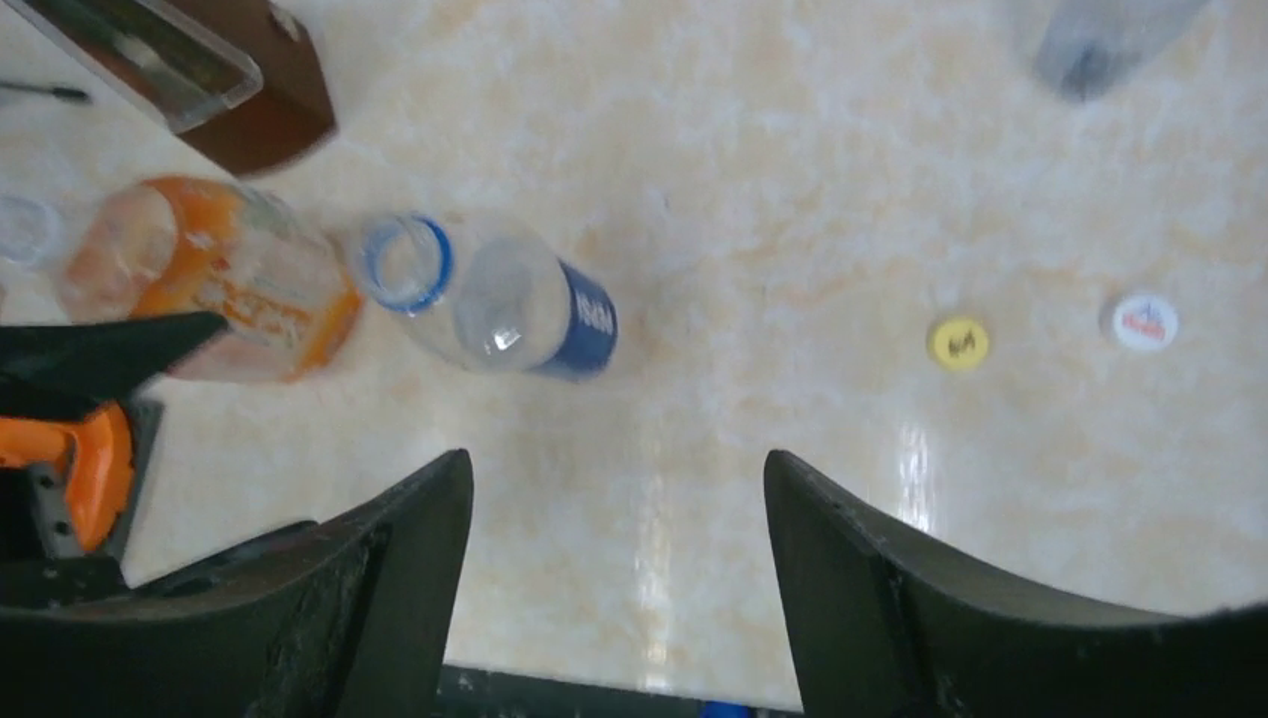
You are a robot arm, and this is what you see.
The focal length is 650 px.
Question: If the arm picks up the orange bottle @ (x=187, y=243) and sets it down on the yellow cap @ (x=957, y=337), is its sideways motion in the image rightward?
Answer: Yes

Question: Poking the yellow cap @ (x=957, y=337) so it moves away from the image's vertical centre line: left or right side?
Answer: Left

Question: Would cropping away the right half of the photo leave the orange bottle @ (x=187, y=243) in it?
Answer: Yes

